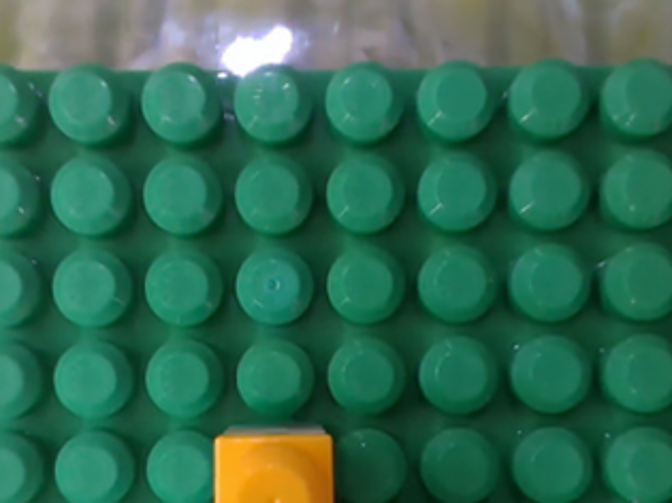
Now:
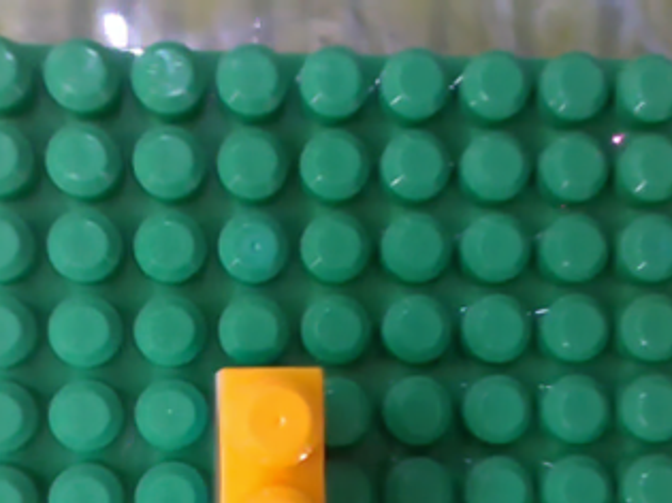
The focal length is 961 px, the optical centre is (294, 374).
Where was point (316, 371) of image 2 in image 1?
[324, 439]
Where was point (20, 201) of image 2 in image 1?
[26, 239]
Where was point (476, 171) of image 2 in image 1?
[527, 196]
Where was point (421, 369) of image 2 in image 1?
[463, 420]
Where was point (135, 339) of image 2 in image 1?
[146, 387]
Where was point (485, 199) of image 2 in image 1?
[537, 227]
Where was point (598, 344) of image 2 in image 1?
[671, 391]
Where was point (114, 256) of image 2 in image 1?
[124, 297]
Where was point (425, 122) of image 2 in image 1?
[468, 142]
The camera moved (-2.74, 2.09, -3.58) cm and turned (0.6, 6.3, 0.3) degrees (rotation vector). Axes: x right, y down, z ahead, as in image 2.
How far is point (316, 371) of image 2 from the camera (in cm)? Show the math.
In image 1: (324, 439)
Lens distortion: small
Corrected for the turn = (324, 439) rotated by (-0.6, -6.3, -0.3) degrees = (219, 449)
Shift in x = 219 - 316 = -97 px
Pixels from centre = 219 - 294 = -75 px
Depth = (focal length * move right - pixels from centre * move ahead) / shift = (961 * (-2.74) - (-75) * (-3.58)) / (-97) = (-2633.14 - 268.5) / (-97) = -2901.64 / (-97) = 29.9 cm
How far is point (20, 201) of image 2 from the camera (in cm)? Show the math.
In image 1: (26, 239)
Lens distortion: small
Corrected for the turn = (26, 239) rotated by (-0.6, -6.3, -0.3) degrees = (-92, 246)
Shift in x = -92 - 20 = -112 px
Pixels from centre = -92 - 294 = -386 px
Depth = (focal length * move right - pixels from centre * move ahead) / shift = (961 * (-2.74) - (-386) * (-3.58)) / (-112) = (-2633.14 - 1381.88) / (-112) = -4015.02 / (-112) = 35.8 cm
